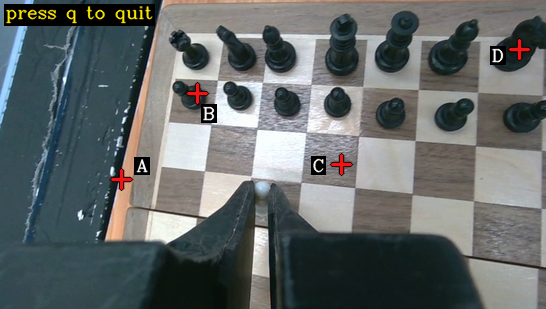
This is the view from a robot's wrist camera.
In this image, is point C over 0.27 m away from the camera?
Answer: No
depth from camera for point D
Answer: Roughly 0.15 m
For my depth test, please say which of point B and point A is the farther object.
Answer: Point A
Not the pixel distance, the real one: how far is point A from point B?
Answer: Roughly 0.10 m
